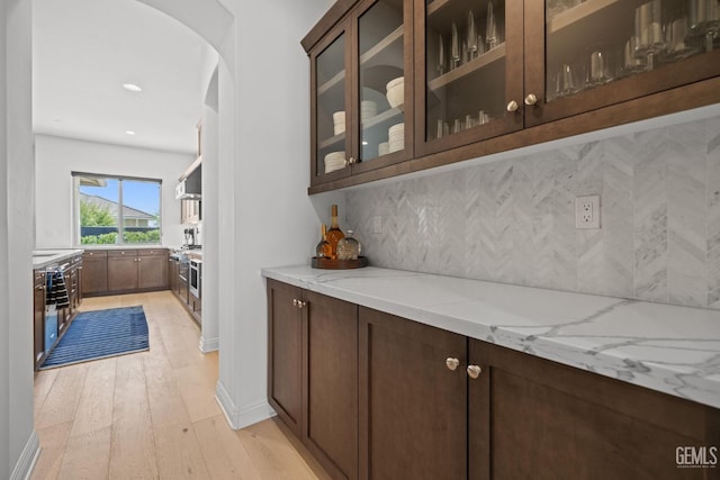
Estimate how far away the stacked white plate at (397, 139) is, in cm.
146.3
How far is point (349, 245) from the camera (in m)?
1.952
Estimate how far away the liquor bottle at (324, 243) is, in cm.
197.2
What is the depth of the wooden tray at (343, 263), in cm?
187.4
